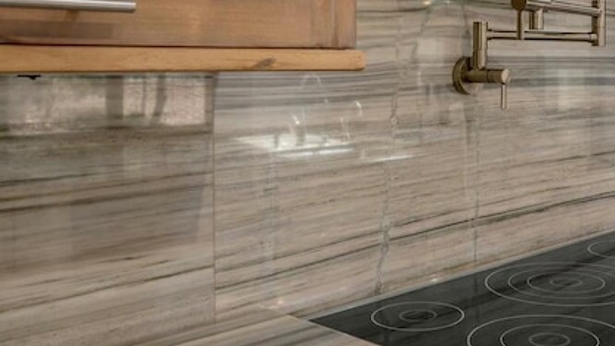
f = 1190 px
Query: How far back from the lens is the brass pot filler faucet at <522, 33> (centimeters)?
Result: Somewhere near 226.4 centimeters.
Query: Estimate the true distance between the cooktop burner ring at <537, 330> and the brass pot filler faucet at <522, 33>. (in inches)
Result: I get 23.5 inches.
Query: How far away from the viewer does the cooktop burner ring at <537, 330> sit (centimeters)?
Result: It's about 193.7 centimeters away.
